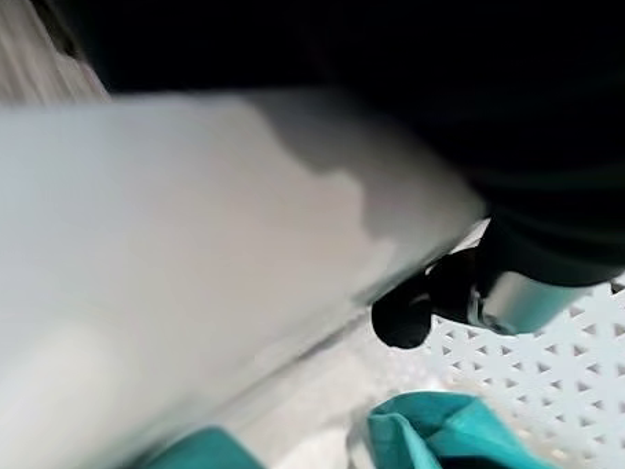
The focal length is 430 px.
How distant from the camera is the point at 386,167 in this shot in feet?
0.203

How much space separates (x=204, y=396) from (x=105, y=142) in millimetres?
29

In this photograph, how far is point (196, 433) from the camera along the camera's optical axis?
9.0 cm

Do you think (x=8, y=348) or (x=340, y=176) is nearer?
(x=8, y=348)

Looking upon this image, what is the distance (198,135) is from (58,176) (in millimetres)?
15

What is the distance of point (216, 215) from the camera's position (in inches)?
1.90

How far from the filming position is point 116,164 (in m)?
0.045

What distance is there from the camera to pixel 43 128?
0.140ft

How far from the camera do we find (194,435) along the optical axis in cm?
8.9

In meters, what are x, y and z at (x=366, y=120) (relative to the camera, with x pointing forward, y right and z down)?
(0.062, 0.007, -0.015)

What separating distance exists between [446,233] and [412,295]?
0.131 feet

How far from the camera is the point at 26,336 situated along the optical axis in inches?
1.45

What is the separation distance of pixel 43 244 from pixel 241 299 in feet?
0.065

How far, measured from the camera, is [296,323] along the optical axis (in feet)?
0.171

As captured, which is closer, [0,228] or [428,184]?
[0,228]

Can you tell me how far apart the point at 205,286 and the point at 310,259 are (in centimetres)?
1.4

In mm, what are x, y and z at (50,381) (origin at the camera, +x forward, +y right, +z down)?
(37, -24, 13)

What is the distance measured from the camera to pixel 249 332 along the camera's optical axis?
48 millimetres

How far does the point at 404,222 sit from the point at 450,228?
0.011 metres

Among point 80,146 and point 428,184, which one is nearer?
point 80,146

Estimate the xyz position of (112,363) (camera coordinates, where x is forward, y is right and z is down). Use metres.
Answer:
(0.042, -0.020, 0.013)
